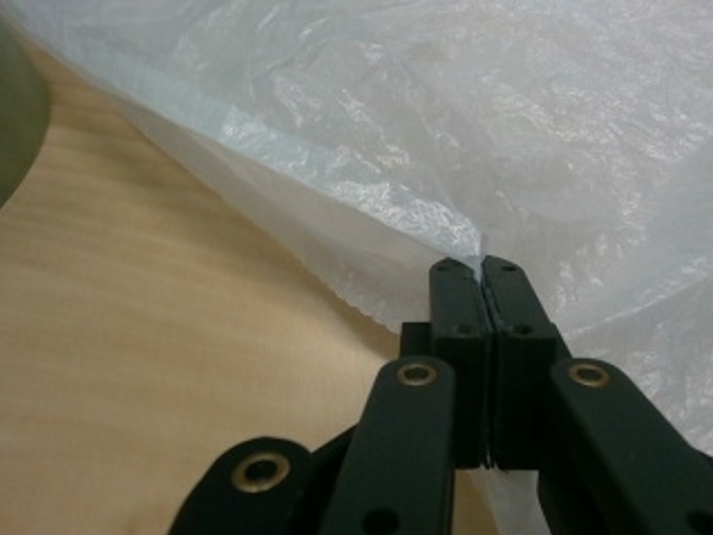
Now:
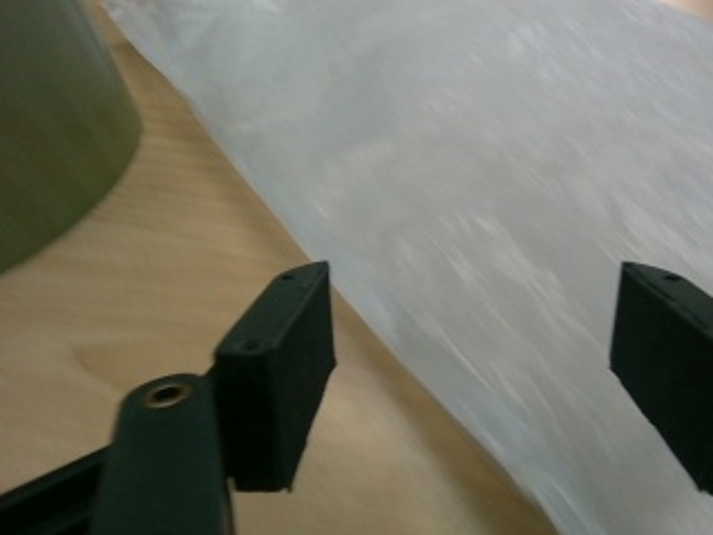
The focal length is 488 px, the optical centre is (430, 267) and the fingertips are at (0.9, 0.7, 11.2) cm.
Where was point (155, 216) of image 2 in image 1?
[56, 249]
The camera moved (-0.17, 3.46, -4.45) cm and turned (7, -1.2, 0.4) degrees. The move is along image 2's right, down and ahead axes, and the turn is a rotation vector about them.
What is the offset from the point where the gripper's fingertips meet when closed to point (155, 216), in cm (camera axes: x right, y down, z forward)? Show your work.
Match in image 1: (56, 249)
Lens distortion: small
With the camera's turn undone = (56, 249) rotated by (-7, 1.2, -0.4) degrees = (71, 311)
Parallax in y = 311 - 216 = 95 px
Pixels from centre = 311 - 267 = 44 px
Depth = (focal length * move down - pixels from centre * move ahead) / parallax = (488 * 3.46 - 44 * (-4.45)) / 95 = (1688.48 - (-195.8)) / 95 = 1884.28 / 95 = 19.8 cm
Right of the camera = (x - centre x) * depth / focal length = (155 - 430) * 19.8 / 488 = -11.2 cm
Down from the camera = (y - centre y) * depth / focal length = (216 - 267) * 19.8 / 488 = -2.1 cm
From the fingertips = (right, down, depth) - fingertips = (-11.2, -2.1, 19.8) - (0.9, 0.7, 11.2) = (-12.1, -2.8, 8.6) cm
Between the fingers? no
